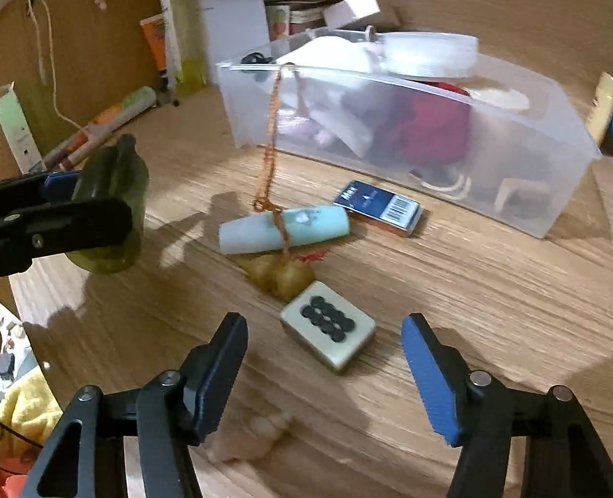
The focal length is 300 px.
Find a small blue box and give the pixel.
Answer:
(379, 209)

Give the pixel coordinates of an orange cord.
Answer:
(272,136)

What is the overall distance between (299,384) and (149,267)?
115 mm

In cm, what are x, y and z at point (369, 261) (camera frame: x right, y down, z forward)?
(3.3, 0.7, 15.6)

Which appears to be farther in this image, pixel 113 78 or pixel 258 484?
pixel 113 78

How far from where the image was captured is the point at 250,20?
0.924 feet

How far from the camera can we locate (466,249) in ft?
0.506

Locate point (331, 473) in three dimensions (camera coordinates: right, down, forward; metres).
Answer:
(0.008, 0.086, 0.091)

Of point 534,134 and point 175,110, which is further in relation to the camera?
point 175,110

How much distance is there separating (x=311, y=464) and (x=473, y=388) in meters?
0.069

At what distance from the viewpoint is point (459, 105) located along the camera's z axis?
126 mm

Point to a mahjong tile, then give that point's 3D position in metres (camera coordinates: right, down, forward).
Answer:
(328, 330), at (0.008, 0.032, 0.115)

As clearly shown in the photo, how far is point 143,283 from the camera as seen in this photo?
0.523ft

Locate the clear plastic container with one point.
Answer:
[546,175]

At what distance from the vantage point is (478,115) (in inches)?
4.86

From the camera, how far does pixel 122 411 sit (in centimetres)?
6.4

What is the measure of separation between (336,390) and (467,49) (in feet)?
0.660

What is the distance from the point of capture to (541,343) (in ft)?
0.362

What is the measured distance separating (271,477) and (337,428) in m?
0.034

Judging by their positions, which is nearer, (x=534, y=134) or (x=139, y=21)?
(x=534, y=134)

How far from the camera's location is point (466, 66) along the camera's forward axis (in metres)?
0.138
